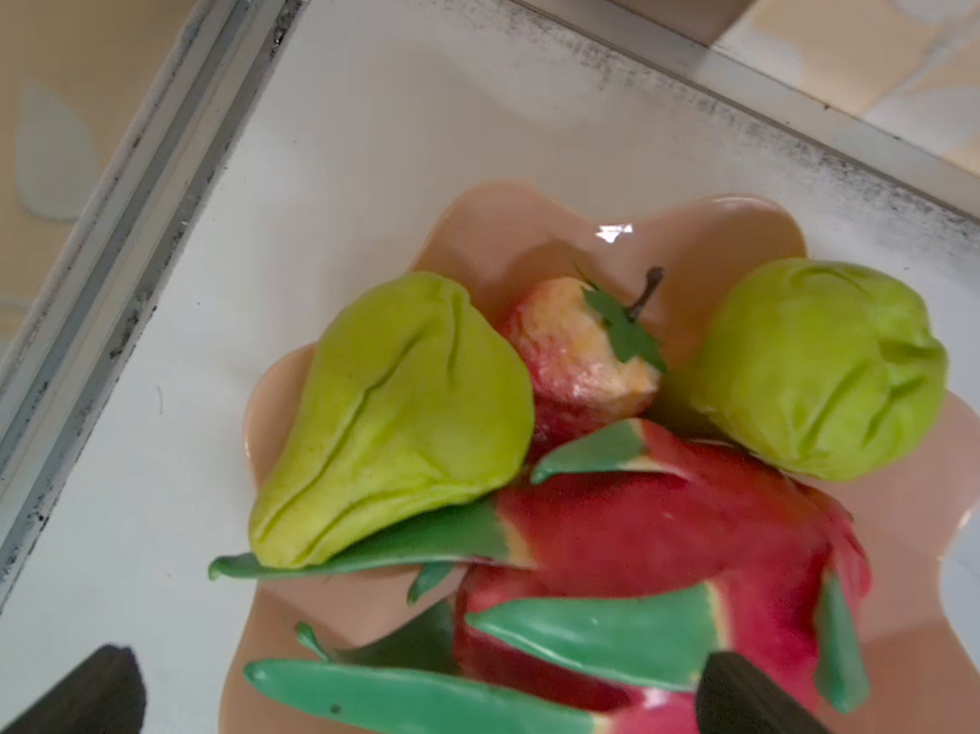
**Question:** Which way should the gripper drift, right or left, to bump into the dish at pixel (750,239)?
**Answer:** Right.

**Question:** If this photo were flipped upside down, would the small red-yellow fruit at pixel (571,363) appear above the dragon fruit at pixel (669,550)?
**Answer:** No.

